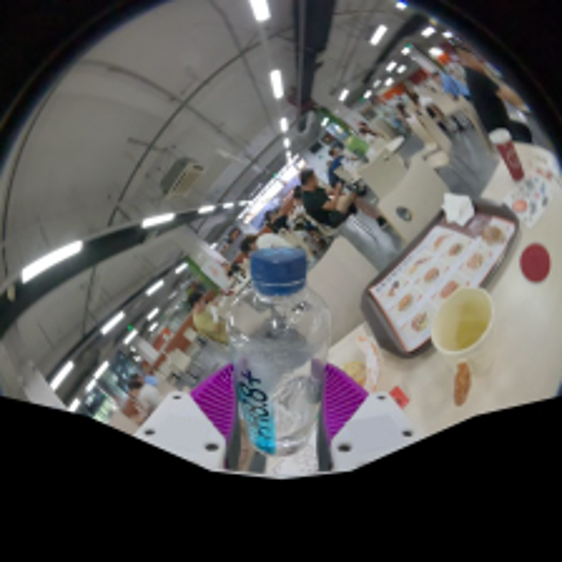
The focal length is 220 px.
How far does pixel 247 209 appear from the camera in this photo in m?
6.637

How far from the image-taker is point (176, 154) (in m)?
3.517

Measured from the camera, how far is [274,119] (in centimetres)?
500.2

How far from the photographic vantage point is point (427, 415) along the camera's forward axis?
0.683 feet

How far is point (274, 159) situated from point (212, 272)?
4161mm

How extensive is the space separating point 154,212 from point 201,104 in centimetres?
276.7

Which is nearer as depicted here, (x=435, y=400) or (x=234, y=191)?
(x=435, y=400)

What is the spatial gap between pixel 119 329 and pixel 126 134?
5.259 m

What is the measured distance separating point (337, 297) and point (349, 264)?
0.120m

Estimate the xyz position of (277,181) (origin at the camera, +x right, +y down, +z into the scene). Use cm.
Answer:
(-15.9, -302.2, 630.7)

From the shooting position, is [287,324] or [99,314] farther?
[99,314]

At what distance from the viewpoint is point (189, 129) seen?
10.345 ft

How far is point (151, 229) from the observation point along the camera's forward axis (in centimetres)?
384.5

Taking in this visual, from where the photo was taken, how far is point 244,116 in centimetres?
402.9

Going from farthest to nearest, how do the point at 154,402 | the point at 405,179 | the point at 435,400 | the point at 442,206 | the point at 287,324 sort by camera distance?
the point at 154,402 > the point at 405,179 > the point at 442,206 > the point at 435,400 > the point at 287,324

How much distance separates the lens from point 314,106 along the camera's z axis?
5064 millimetres

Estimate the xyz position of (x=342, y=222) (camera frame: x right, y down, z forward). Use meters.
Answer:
(0.696, -0.669, 2.417)

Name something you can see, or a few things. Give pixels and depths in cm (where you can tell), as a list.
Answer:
- round yellow cup (465, 322): 21.7 cm
- water bottle (279, 365)
